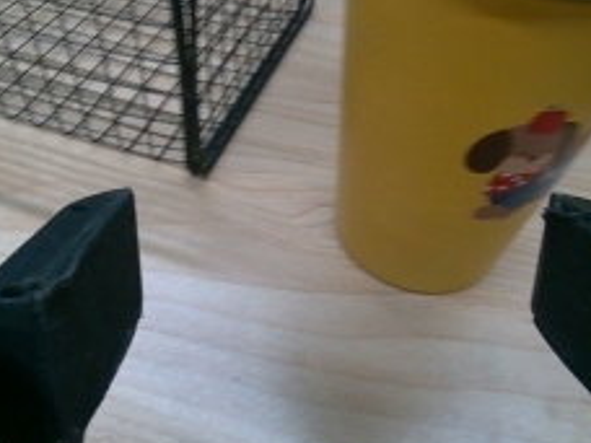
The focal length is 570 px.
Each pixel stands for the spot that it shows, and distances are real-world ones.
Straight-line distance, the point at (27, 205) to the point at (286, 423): 5 inches.
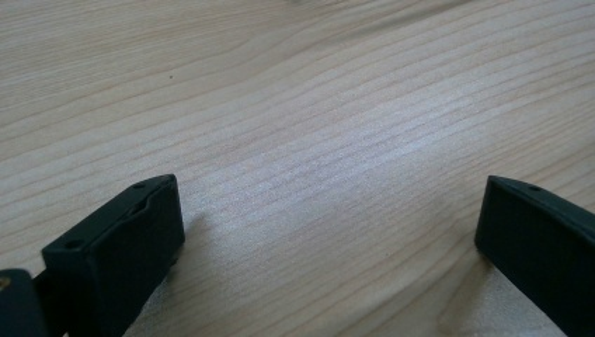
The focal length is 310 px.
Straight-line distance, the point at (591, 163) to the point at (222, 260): 5 inches.
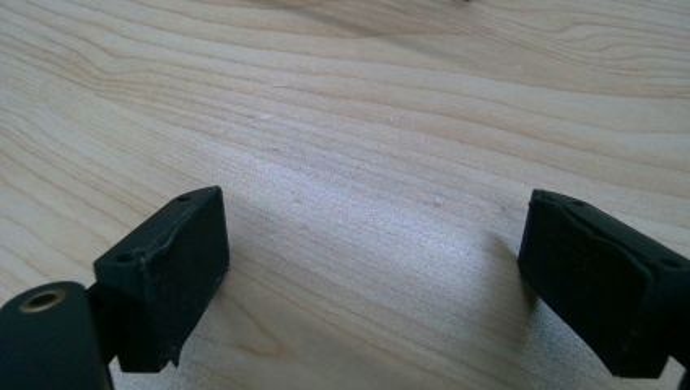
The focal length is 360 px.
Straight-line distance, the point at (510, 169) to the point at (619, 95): 2 inches.
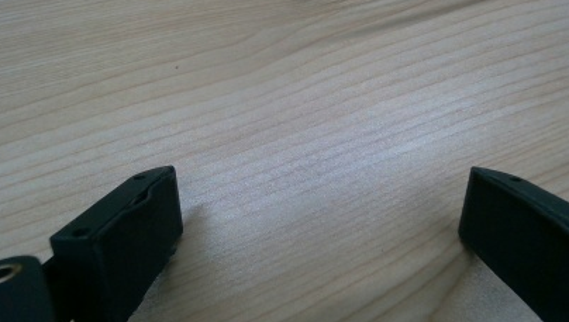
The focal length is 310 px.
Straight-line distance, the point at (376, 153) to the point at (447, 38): 3 inches.
